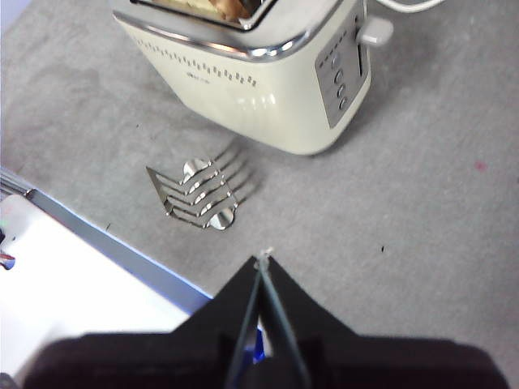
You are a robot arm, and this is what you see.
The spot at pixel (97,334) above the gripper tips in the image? no
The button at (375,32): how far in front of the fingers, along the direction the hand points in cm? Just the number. 23
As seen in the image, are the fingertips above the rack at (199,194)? no
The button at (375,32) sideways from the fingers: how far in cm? right by 10
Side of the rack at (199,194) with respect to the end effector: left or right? left
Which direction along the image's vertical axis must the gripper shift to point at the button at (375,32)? up
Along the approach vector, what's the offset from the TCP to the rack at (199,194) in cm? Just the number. 32
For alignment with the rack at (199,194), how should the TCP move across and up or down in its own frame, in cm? left by 8, down by 10
